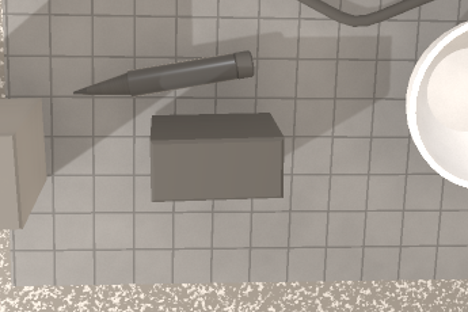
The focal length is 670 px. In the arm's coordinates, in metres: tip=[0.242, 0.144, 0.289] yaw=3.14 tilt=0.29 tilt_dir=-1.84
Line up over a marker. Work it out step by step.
Marker: at (175, 76)
Going straight down, the gripper lands at: (181, 43)
Error right in the picture ≈ -0.003 m
Error up in the picture ≈ -0.014 m
Picture right, in the arm's axes = (cos(yaw), sin(yaw)) = (cos(3.14), sin(3.14)) = (-1.000, 0.002)
Picture up, in the arm's axes = (-sin(yaw), cos(yaw)) = (-0.002, -1.000)
Move = error right · picture right + error up · picture up = -0.003 · (-1.000, 0.002) + (-0.014) · (-0.002, -1.000) = (0.003, 0.014) m
New position = tip + move = (0.242, 0.144) + (0.003, 0.014) = (0.245, 0.158) m
Distance to move = √(0.003² + 0.014²) = 0.014 m
Lined up before the move (within 0.02 m)? 0.014 < 0.02, so yes
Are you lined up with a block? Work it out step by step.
Block: at (216, 158)
Going straight down, the gripper lands at: (181, 43)
Error right in the picture ≈ 0.015 m
Error up in the picture ≈ -0.046 m
Picture right, in the arm's axes = (cos(yaw), sin(yaw)) = (cos(3.14), sin(3.14)) = (-1.000, 0.002)
Picture up, in the arm's axes = (-sin(yaw), cos(yaw)) = (-0.002, -1.000)
Move = error right · picture right + error up · picture up = 0.015 · (-1.000, 0.002) + (-0.046) · (-0.002, -1.000) = (-0.015, 0.046) m
New position = tip + move = (0.242, 0.144) + (-0.015, 0.046) = (0.227, 0.190) m
Distance to move = √((-0.015)² + 0.046²) = 0.048 m
Lined up (within 0.02 m)? 0.048 ≥ 0.02, so no
